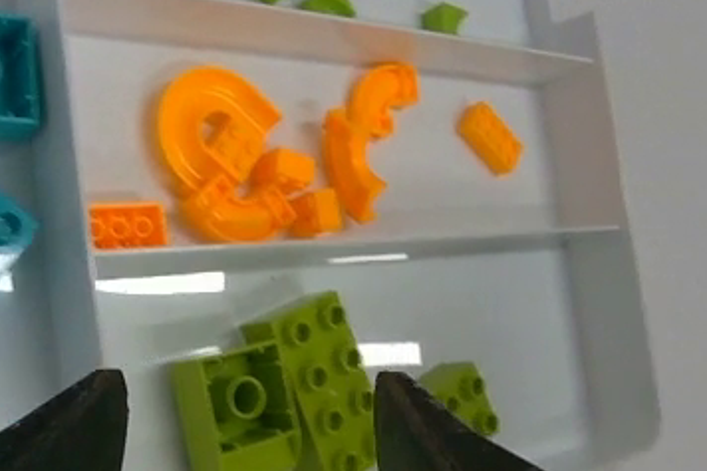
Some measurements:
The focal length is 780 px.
Sweeping across the picture rightward, which of the lime green lego seen at column 314, row 336 or the lime green brick seen at column 455, row 382 gets touched first?
=> the lime green lego
After a horizontal flip of the picture, would the lime green lego seen at column 314, row 336 sit further to the right or left than the lime green brick seen at column 455, row 382?
=> right
